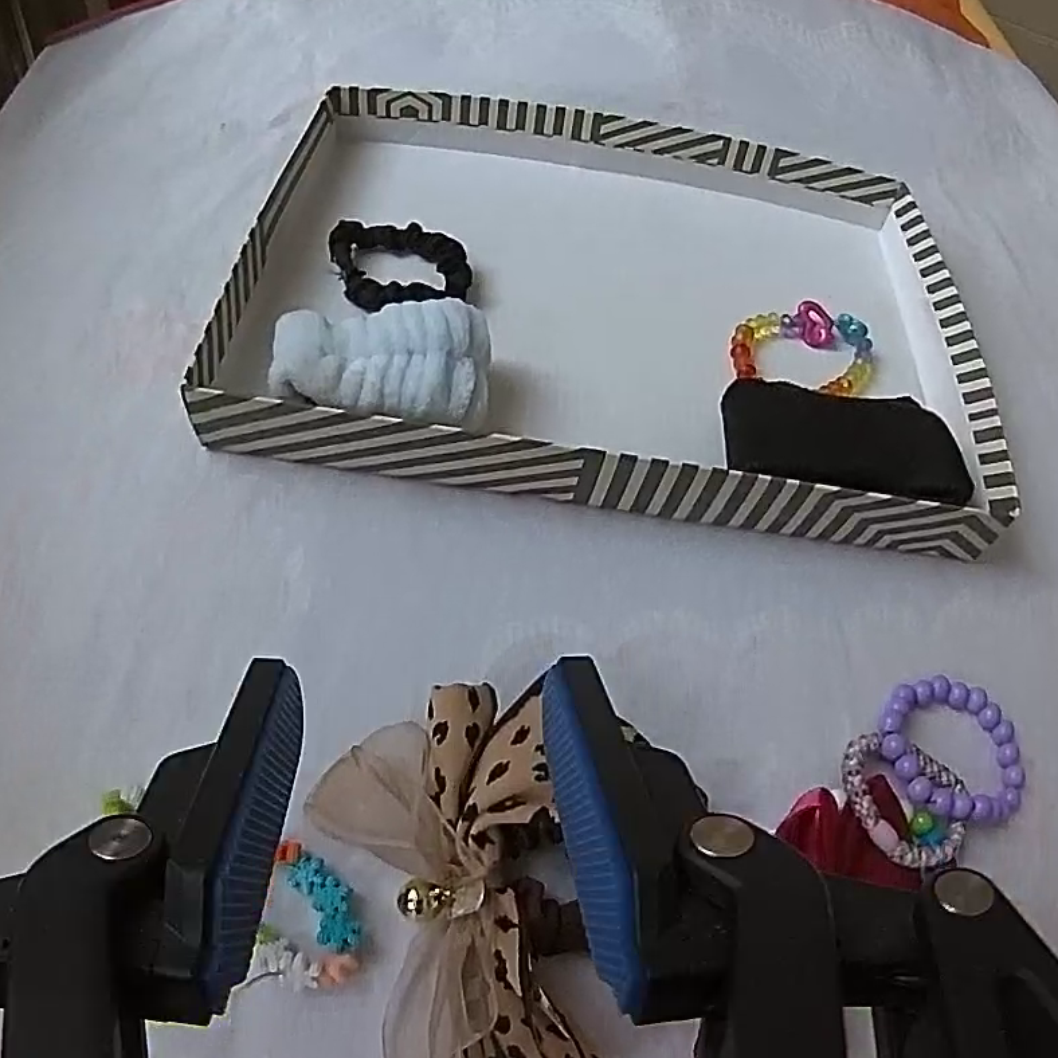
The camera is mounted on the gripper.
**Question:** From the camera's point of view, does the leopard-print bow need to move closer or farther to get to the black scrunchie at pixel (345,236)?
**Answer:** farther

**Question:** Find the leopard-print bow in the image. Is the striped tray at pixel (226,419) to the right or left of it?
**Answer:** left

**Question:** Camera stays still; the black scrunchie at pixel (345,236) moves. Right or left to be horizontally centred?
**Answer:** right

